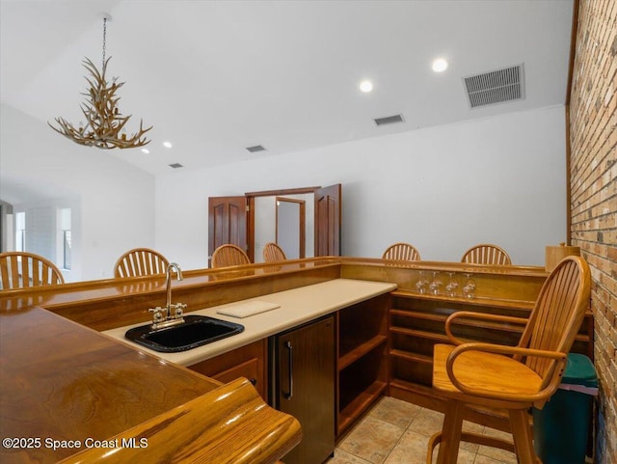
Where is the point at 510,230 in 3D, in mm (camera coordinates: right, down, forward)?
(2366, -23, 3725)

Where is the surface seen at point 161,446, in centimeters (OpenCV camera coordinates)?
(-17, 25, 37)

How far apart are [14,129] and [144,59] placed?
11.7ft

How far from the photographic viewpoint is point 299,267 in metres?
2.61

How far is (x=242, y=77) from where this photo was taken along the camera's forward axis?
12.7ft

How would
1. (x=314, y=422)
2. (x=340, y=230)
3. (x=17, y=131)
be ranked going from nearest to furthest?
(x=314, y=422) → (x=340, y=230) → (x=17, y=131)

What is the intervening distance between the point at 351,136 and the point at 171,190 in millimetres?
4753

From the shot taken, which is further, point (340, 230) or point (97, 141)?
point (340, 230)

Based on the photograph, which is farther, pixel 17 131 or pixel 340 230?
pixel 17 131

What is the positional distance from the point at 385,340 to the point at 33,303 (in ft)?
7.15

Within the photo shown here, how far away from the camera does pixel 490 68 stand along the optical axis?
3117 mm

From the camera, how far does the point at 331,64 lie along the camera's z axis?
11.2 feet

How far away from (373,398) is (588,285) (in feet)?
5.54

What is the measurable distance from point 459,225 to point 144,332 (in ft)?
12.4

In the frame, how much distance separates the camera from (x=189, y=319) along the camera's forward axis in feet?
5.08

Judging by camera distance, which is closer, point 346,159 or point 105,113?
point 105,113

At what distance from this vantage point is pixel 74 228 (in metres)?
6.83

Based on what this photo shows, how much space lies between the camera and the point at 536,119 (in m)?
3.60

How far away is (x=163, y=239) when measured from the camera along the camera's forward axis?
7.67 meters

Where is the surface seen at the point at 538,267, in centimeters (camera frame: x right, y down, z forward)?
(166, 26, 230)

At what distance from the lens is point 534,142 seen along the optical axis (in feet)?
11.8

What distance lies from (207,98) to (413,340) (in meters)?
3.98

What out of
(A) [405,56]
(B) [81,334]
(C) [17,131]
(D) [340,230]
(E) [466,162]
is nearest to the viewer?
(B) [81,334]
